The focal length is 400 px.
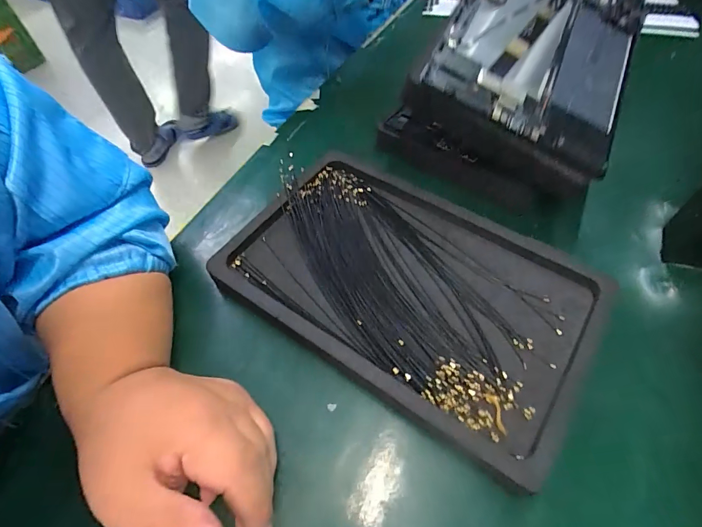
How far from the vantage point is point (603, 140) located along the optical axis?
29.7 cm

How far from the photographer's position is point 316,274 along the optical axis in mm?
289

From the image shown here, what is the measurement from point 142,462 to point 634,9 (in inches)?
19.99

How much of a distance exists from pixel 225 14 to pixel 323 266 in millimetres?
321

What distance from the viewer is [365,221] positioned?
316 mm

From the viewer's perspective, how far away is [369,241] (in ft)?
1.00

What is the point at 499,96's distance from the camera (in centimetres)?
28.8

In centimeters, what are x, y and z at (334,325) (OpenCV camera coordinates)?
(-1.1, 4.1, 26.3)

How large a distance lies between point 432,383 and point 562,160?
18.7cm

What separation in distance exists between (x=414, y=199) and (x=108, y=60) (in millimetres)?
1403

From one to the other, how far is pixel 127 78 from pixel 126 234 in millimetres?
1376

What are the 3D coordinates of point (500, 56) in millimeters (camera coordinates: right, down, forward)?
(118, -164, 314)

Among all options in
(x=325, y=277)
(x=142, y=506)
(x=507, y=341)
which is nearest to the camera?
(x=142, y=506)

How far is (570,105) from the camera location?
30.2 cm

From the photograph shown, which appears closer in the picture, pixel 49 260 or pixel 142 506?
pixel 142 506

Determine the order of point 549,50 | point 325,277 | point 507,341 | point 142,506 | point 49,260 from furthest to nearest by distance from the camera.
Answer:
point 549,50 > point 325,277 > point 507,341 > point 49,260 > point 142,506

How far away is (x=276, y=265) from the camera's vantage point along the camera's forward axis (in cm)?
29.3

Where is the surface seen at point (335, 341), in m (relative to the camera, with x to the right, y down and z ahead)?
(-0.010, 0.050, 0.254)

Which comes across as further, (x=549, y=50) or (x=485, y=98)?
(x=549, y=50)

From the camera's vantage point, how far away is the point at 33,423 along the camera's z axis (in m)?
0.26

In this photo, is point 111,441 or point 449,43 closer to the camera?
point 111,441

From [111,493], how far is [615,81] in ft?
1.40

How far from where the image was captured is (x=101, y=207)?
0.23 m
